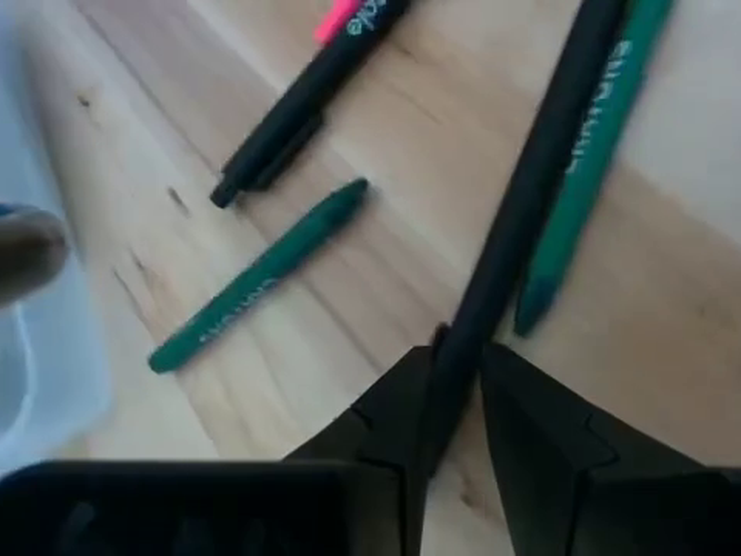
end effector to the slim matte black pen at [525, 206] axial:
1.4 cm
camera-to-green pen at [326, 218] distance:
13.5 cm
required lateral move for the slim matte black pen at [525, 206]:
right
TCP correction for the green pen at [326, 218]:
3.4 cm to the left / 2.6 cm up
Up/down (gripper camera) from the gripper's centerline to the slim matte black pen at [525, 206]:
up
